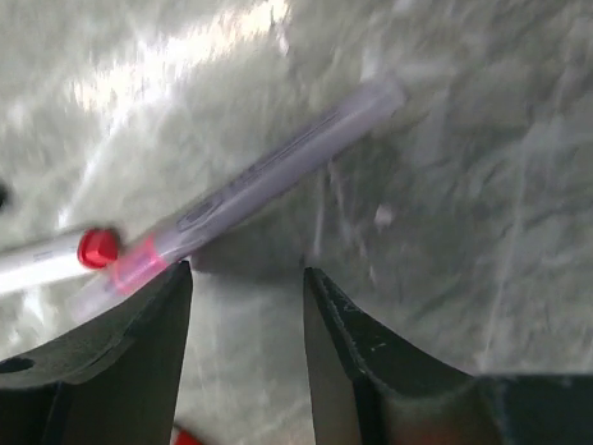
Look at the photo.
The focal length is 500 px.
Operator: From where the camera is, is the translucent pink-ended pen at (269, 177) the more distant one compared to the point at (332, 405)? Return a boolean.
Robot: true
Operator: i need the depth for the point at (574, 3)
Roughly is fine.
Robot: 12 cm
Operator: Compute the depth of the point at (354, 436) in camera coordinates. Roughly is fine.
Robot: 7 cm
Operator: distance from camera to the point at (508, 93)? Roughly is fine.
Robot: 13 cm
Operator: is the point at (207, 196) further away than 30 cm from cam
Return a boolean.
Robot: false
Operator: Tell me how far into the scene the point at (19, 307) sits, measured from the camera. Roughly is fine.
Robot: 17 cm
